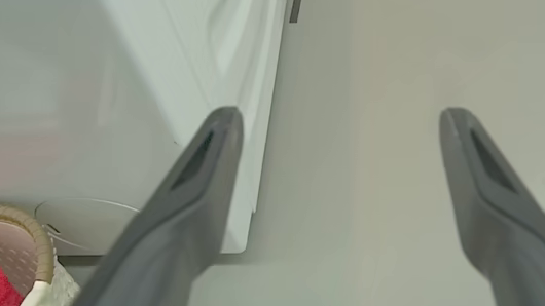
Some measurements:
From the lens, the spot at pixel x=193, y=65 is about 375mm away.
From where the picture was taken, the spot at pixel x=257, y=214 is about 554mm away.
The straight-line distance between the spot at pixel x=358, y=171 and the spot at pixel x=193, y=65 is 258mm.
Looking at the spot at pixel x=358, y=171 and the spot at pixel x=522, y=257, the camera sits closer to the spot at pixel x=522, y=257.
Of the pair the spot at pixel x=28, y=241 and the spot at pixel x=311, y=55, the one farther out is the spot at pixel x=311, y=55.
The spot at pixel x=284, y=59 appears at a camera distance of 697mm.
